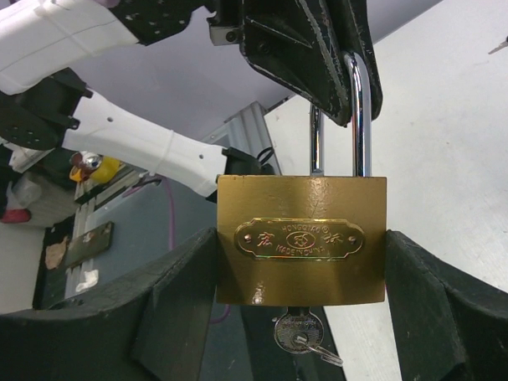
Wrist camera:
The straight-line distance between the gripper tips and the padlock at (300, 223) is 13 millimeters.
